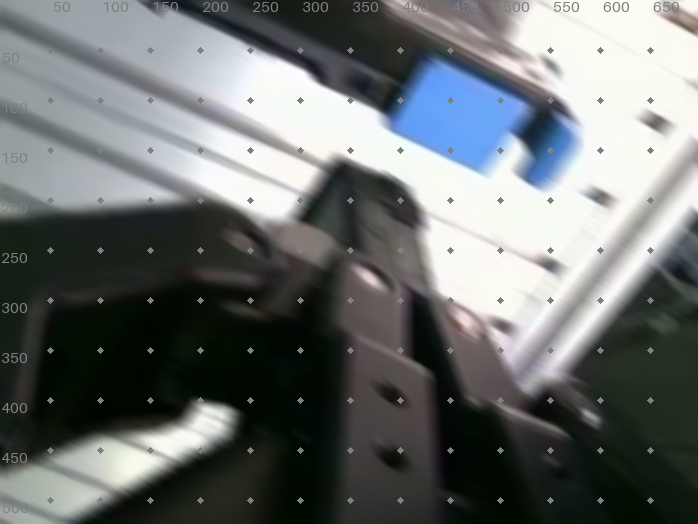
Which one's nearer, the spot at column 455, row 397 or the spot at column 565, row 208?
The spot at column 455, row 397
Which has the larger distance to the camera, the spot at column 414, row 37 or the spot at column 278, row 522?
The spot at column 414, row 37
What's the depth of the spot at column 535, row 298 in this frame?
41.6 centimetres
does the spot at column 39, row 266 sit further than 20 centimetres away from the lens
No
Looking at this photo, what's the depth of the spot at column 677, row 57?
35.3 centimetres
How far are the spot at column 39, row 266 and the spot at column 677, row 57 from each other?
32.3 centimetres
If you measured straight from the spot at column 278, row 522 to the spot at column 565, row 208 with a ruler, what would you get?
32.9 centimetres
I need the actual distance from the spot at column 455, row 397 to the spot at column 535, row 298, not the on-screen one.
31.3 centimetres
